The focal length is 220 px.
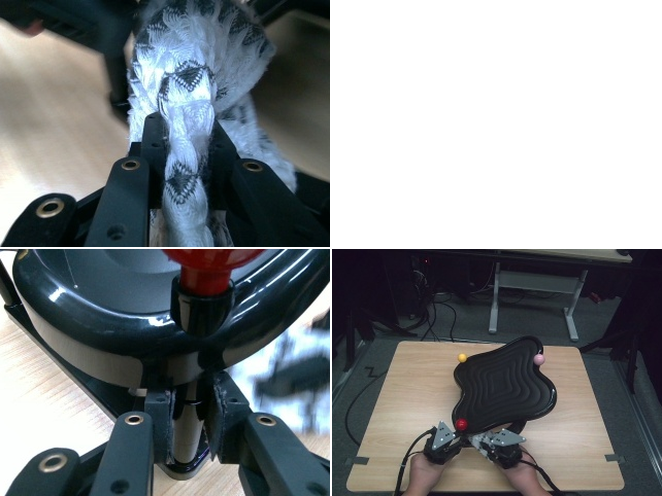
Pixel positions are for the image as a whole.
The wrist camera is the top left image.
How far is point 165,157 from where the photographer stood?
0.08m

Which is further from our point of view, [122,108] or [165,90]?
[122,108]

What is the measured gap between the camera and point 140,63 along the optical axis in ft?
0.32

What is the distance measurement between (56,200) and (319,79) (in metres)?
0.20

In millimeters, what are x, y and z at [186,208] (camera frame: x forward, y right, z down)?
(69, 6, 26)

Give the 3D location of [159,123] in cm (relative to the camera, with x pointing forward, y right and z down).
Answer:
(9.1, -0.2, 0.0)

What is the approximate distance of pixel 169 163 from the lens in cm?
7.6

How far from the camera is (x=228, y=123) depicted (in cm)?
10.6

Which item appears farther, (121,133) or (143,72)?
(121,133)

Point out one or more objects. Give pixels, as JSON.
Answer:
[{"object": "white rope", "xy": [190, 103]}]

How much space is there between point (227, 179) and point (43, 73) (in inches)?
6.94

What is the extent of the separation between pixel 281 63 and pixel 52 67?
0.20m

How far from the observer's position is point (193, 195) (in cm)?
7.0

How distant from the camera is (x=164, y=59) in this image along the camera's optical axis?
9.1 cm

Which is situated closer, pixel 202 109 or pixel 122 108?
pixel 202 109

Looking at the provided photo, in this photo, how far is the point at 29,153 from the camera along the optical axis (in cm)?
14.0

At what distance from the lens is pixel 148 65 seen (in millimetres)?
96

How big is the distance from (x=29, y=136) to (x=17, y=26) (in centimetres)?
8.2
